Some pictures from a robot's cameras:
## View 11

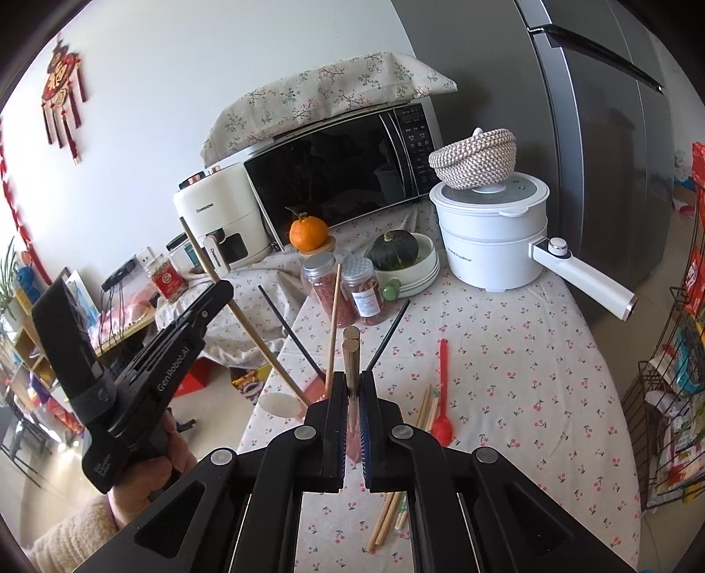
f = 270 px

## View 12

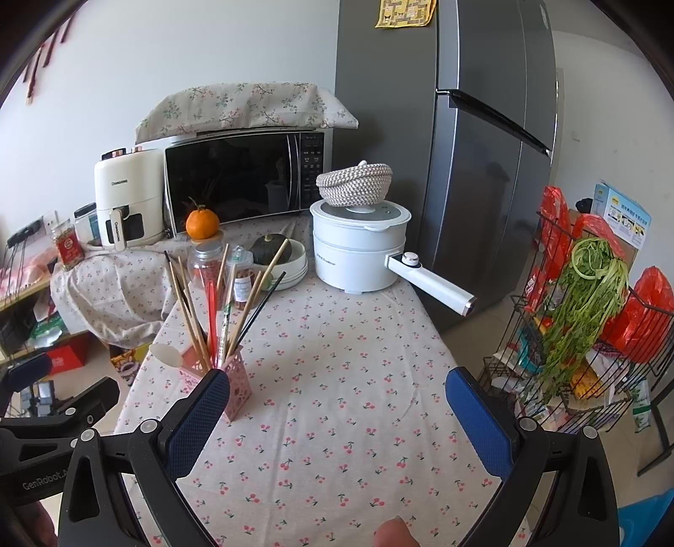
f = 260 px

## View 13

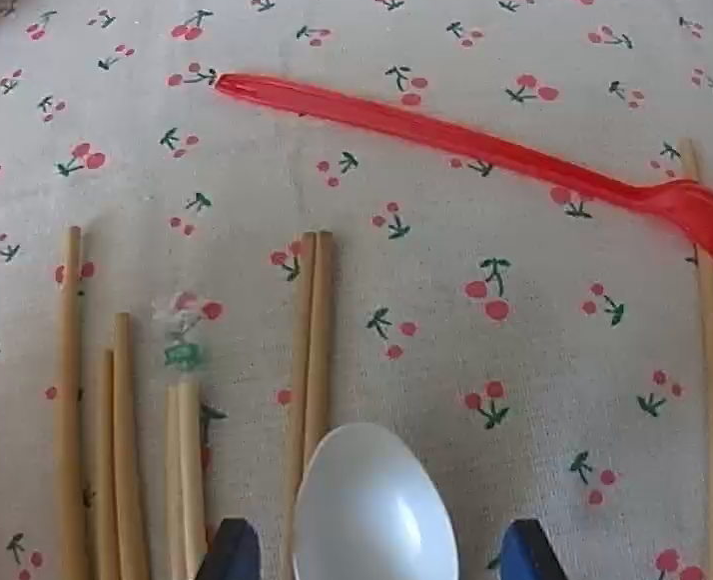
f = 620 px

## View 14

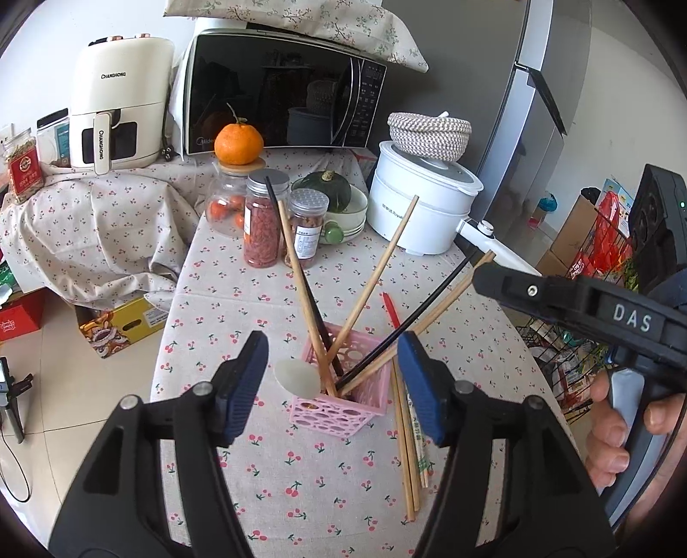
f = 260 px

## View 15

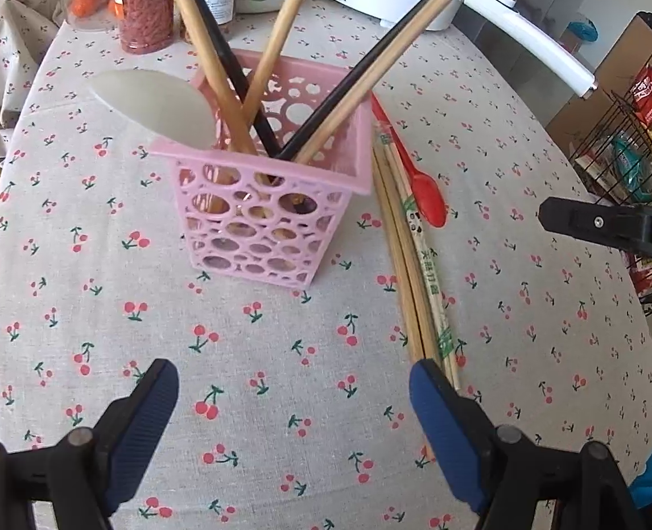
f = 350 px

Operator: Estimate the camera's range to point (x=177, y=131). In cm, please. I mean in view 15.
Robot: 9 cm
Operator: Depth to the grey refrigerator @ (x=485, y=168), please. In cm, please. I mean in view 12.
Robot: 59 cm
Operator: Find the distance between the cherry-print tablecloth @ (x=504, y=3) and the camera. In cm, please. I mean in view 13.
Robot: 21 cm
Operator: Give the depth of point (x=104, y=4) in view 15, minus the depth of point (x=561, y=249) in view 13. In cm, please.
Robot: 10 cm
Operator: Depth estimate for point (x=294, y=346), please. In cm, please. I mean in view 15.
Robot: 19 cm
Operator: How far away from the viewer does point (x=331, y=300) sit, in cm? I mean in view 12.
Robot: 59 cm
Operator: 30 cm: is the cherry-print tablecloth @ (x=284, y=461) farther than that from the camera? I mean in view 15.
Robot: no
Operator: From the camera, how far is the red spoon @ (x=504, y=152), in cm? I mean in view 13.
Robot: 18 cm
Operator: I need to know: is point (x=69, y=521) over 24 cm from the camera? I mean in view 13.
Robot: no
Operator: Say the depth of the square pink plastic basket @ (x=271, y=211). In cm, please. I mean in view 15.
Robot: 14 cm
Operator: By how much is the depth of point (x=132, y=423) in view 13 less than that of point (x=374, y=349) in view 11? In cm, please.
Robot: 33 cm
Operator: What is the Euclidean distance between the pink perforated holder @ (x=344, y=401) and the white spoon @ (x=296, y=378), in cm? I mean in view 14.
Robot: 5 cm
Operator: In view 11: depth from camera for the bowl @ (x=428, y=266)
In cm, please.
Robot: 51 cm
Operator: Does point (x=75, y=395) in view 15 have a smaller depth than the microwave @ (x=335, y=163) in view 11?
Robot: yes
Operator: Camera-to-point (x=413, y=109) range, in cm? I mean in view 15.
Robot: 31 cm
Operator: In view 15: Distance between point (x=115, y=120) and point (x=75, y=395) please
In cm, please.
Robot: 20 cm
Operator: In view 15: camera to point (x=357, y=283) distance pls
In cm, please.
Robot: 21 cm
